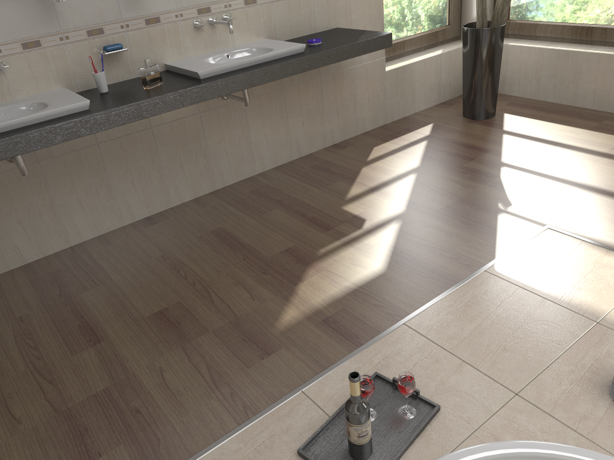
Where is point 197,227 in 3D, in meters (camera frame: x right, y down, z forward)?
(-0.61, -0.01, 2.94)

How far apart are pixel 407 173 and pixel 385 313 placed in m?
1.36

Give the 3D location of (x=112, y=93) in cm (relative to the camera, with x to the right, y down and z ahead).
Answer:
(-93, -65, 255)

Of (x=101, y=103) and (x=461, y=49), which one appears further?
(x=461, y=49)

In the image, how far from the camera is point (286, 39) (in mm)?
3291

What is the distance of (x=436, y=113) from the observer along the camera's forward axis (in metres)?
4.17

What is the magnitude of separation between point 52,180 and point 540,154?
282 centimetres

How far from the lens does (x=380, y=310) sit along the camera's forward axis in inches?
84.5

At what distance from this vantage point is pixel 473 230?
260 cm

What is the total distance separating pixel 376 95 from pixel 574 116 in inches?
55.6

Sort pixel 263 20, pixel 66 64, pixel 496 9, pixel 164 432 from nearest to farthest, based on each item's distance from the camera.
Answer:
pixel 164 432 → pixel 66 64 → pixel 263 20 → pixel 496 9

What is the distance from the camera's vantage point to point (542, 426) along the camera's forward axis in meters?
1.59

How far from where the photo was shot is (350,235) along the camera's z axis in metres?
2.69

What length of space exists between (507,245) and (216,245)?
4.68 ft

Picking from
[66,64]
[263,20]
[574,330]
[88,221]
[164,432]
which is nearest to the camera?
[164,432]

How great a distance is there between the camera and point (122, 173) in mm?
2944

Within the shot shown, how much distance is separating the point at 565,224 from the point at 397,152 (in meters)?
1.29

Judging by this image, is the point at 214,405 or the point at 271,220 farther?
the point at 271,220

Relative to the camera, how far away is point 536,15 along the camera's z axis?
13.6 ft

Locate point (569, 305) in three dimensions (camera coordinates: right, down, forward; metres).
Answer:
(1.01, 0.29, 2.05)

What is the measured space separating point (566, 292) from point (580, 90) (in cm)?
239

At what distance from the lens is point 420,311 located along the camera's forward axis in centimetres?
211
